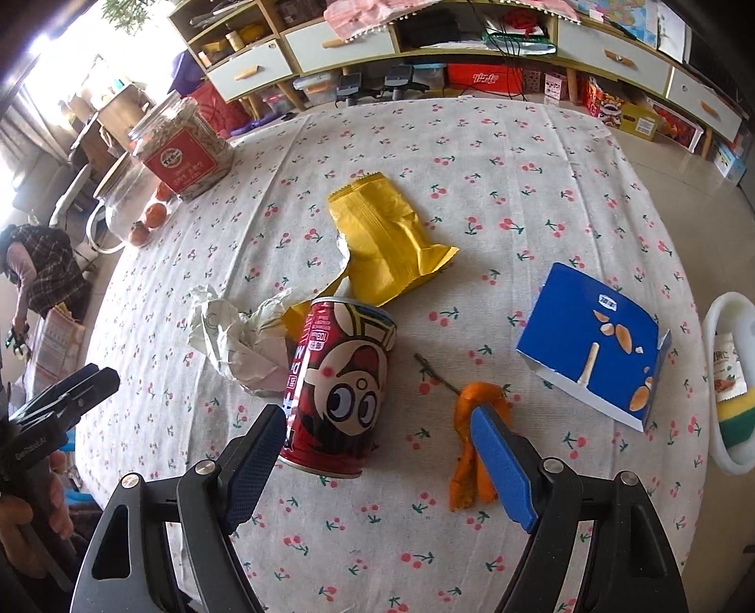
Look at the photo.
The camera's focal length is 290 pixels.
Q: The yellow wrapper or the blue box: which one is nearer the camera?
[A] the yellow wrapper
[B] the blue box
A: B
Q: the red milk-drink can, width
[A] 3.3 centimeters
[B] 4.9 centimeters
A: B
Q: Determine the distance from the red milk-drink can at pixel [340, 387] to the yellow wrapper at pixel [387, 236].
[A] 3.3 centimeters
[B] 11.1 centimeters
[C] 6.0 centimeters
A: B
